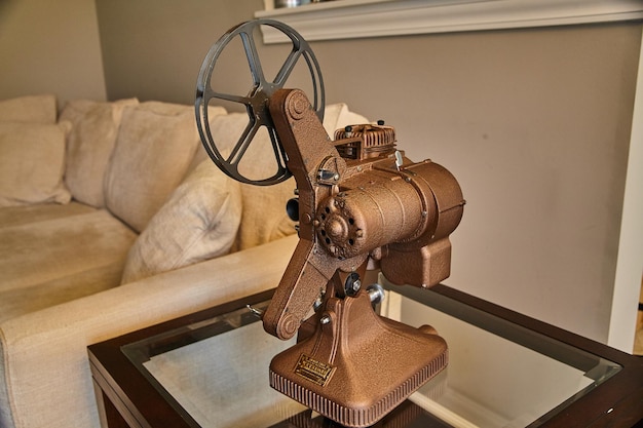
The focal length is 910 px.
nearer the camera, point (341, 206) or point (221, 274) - Point (341, 206)
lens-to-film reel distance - 1.0 metres
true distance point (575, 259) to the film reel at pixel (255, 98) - 0.6 metres
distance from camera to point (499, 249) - 1.4 metres
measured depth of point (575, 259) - 1.3 metres
